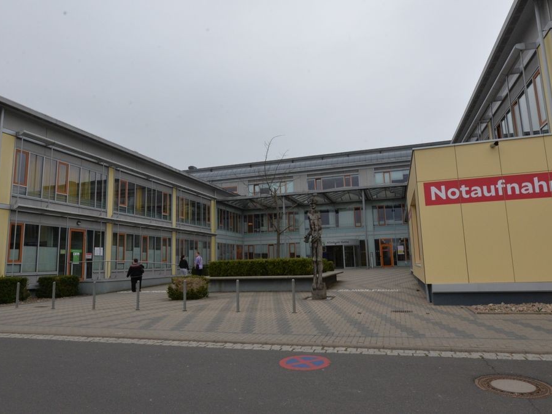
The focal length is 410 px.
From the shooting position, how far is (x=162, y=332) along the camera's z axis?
859 centimetres

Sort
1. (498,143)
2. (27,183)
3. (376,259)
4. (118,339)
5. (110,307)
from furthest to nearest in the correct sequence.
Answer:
1. (376,259)
2. (27,183)
3. (110,307)
4. (498,143)
5. (118,339)

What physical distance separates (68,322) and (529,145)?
1306 centimetres

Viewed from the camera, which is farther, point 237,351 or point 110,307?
point 110,307

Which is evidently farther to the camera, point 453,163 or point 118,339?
point 453,163

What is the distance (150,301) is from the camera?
15.1 meters

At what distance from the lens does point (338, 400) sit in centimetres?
440

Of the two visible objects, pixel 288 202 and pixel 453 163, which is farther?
pixel 288 202

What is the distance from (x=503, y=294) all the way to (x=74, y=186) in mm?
19398

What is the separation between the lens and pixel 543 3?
39.6 ft

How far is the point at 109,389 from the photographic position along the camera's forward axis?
4.87 m

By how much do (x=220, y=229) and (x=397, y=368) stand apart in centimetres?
3236

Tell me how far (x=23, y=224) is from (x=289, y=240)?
24.9 meters

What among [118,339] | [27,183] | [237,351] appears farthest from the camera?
[27,183]

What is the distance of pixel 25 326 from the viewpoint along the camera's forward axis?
9.92 metres

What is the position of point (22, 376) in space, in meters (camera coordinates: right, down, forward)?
(-3.40, 2.28, 5.46)

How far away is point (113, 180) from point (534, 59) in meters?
20.9

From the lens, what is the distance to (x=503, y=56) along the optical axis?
14.8m

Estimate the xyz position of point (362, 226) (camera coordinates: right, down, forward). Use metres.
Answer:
(7.92, 1.74, 37.48)

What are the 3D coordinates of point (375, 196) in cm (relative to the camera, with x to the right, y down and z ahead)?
(888, -92, 3658)

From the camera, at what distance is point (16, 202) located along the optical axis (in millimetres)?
17307

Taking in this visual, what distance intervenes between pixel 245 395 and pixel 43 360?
376 centimetres

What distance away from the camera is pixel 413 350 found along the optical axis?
6692mm
